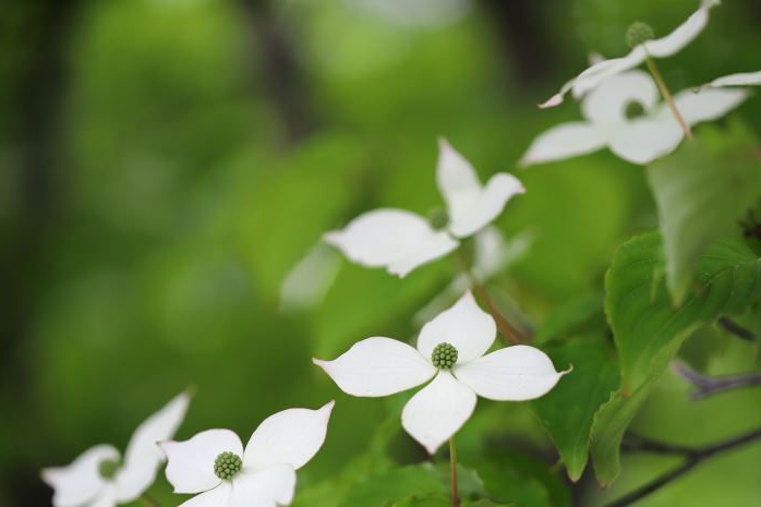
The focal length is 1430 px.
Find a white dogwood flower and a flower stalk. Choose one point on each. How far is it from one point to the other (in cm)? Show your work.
White dogwood flower: at (444, 371), depth ≈ 43.9 cm
Flower stalk: at (668, 97), depth ≈ 47.7 cm
Difference across the image ≈ 11.8 cm
Depth difference = 47.7 - 43.9 = 3.8 cm
Distance = sqrt(difference across the image^2 + depth difference^2) = sqrt(11.8^2 + 3.8^2) = 12.4 cm
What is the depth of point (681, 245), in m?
0.39
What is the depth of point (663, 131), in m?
0.49
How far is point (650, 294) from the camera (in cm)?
43.5
